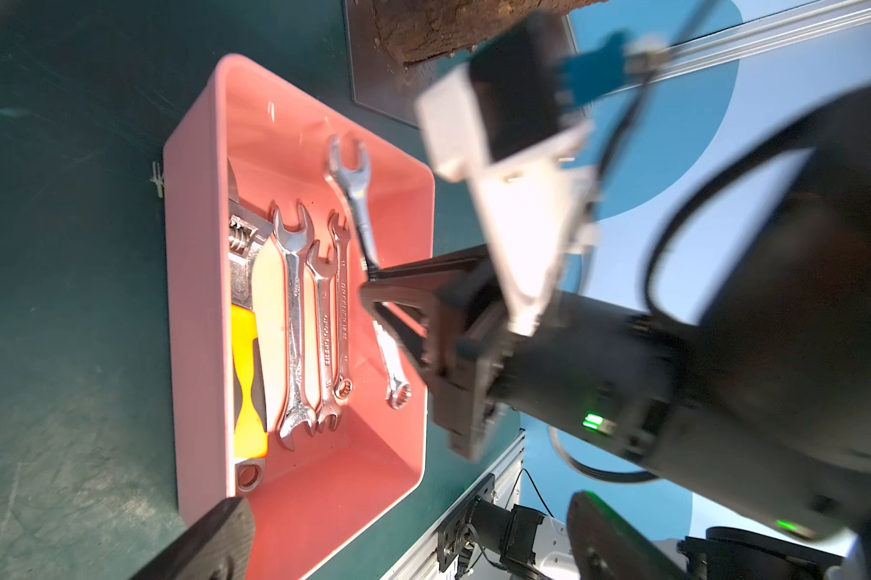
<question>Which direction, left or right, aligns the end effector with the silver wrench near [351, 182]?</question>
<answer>Left, judging by the image.</answer>
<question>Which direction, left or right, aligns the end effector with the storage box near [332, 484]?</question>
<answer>Left, judging by the image.</answer>
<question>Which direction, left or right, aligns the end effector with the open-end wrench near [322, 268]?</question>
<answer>Left, judging by the image.</answer>
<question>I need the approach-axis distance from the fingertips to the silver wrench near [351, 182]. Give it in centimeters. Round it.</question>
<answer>Around 13 cm to go.</answer>
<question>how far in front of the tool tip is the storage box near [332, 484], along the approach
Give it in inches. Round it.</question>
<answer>Close to 4 in.</answer>
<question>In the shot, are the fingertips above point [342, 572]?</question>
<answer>Yes.</answer>
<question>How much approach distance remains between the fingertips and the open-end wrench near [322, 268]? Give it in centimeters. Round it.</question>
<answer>18 cm from the fingertips.</answer>
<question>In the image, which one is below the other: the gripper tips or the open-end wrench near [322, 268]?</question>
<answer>The gripper tips appear below the open-end wrench near [322, 268] in the image.</answer>
